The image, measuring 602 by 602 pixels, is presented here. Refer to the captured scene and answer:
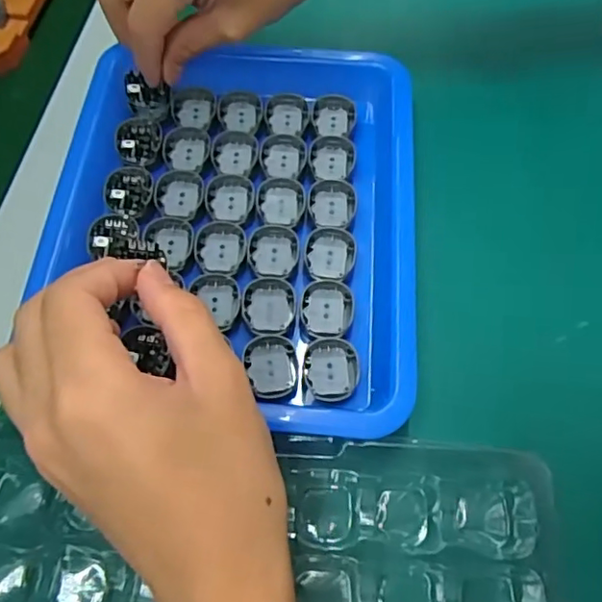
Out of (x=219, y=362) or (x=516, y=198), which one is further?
(x=516, y=198)

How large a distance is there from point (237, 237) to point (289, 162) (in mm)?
55

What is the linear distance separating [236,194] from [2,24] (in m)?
0.204

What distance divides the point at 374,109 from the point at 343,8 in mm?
96

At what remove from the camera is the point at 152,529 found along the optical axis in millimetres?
167

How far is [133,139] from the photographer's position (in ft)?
1.020

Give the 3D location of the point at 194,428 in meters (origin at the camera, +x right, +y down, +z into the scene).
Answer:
(-0.031, 0.038, 0.169)

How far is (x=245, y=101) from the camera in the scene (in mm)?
326

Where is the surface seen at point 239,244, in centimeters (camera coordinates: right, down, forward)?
(-3.0, -2.8, 28.5)

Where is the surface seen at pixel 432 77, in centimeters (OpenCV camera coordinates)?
(8.4, -14.3, 36.6)

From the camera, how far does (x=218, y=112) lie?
0.320m

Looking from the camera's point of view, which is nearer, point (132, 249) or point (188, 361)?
point (188, 361)

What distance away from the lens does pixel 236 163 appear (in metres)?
0.309

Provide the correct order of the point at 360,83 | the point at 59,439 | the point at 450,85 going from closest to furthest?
1. the point at 59,439
2. the point at 360,83
3. the point at 450,85

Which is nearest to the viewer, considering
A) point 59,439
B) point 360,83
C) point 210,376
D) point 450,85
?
point 59,439

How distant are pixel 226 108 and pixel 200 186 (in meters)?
0.056

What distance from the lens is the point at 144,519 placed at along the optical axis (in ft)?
0.546

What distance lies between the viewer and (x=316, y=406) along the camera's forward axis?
9.98 inches

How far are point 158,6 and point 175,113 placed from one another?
0.220 ft

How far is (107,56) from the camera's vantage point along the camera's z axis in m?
0.317

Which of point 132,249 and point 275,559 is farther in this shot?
point 132,249

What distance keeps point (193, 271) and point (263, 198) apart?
55 mm

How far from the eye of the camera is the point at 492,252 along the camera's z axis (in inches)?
12.96
